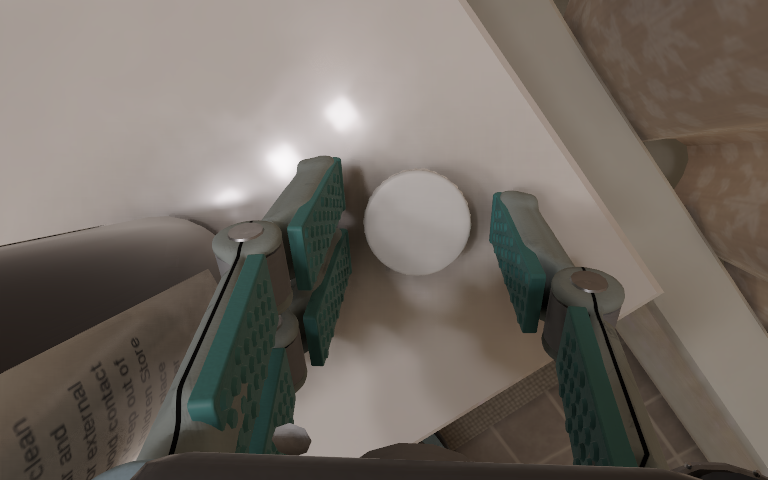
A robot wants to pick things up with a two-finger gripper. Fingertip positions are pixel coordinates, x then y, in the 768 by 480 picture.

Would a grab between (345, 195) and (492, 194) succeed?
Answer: Yes

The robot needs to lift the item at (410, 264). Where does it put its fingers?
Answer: [[341, 212], [496, 215]]

